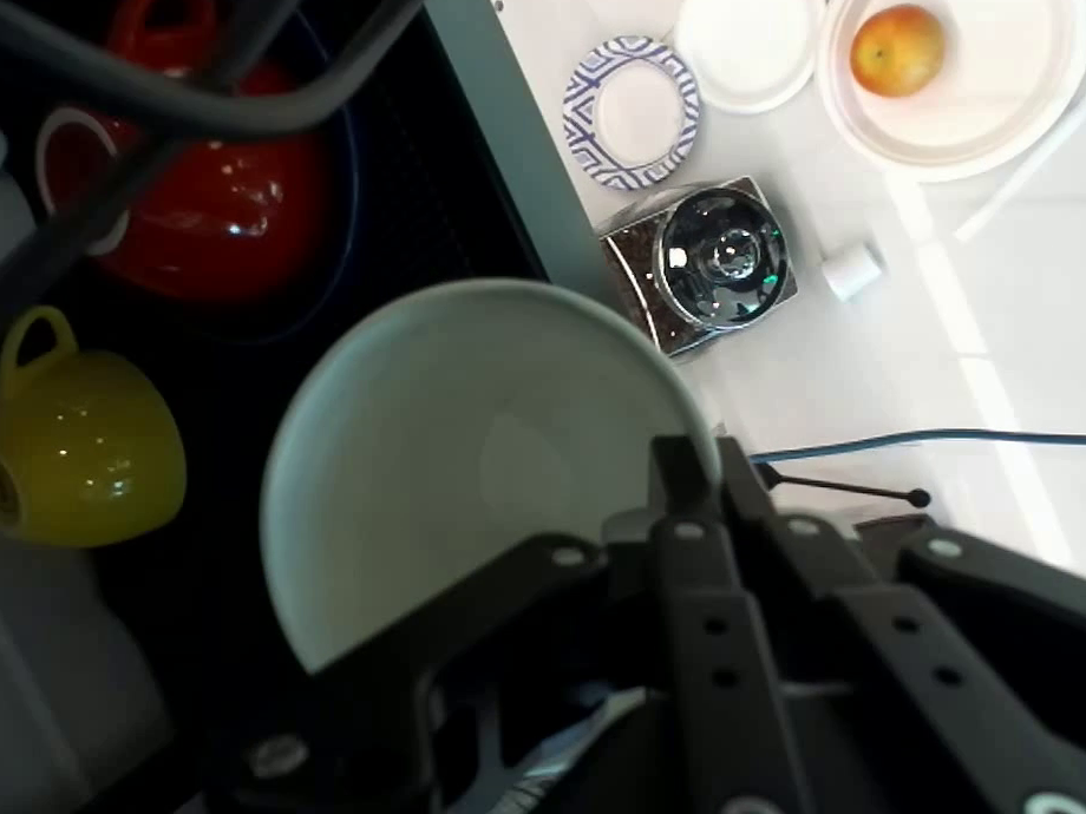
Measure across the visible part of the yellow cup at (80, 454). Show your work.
Actual span ≈ 8.9 cm
Edges: (48, 544), (117, 355)
Apparent span = √((117 - 48)² + (544 - 355)²) = 201 px
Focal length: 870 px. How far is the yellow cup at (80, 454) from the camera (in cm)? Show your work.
Depth = focal length · actual span / apparent span = 870 · 8.9 / 201 = 38.5 cm
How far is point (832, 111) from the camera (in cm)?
83.0
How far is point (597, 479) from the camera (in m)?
0.194
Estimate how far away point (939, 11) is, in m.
0.770
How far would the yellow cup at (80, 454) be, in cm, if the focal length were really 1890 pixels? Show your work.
Depth = focal length · actual span / apparent span = 1890 · 8.9 / 201 = 83.7 cm
